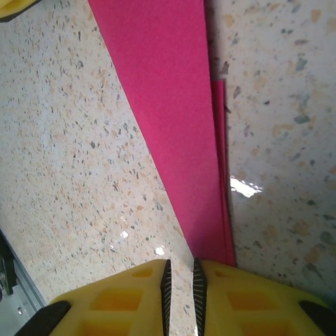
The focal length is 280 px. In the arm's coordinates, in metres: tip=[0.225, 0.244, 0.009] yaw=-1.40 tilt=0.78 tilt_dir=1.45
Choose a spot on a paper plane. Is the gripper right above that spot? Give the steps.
Paper plane: at (164, 90)
Going straight down, the gripper lands at: (194, 265)
Error right in the image ≈ -0.007 m
Error up in the image ≈ 0.059 m
Image right, in the arm's axes = (cos(yaw), sin(yaw)) = (cos(-1.40), sin(-1.40)) = (0.170, -0.985)
Image up, in the arm's axes = (-sin(yaw), cos(yaw)) = (0.985, 0.170)
Move = error right · image right + error up · image up = -0.007 · (0.170, -0.985) + 0.059 · (0.985, 0.170) = (0.057, 0.017) m
Goal = tip + move = (0.225, 0.244) + (0.057, 0.017) = (0.282, 0.261) m
Length of the move = √(0.057² + 0.017²) = 0.059 m
Lined up (within 0.02 m)? 0.059 ≥ 0.02, so no
